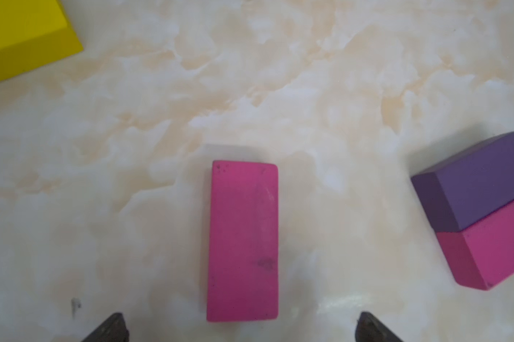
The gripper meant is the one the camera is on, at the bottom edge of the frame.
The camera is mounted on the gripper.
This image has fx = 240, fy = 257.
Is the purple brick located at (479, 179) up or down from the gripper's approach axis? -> You'd move up.
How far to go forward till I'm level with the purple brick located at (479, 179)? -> Approx. 0.048 m.
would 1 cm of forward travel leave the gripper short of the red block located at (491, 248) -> Yes
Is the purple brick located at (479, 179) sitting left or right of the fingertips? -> Right, as far as I can tell.
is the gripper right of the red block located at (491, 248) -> No
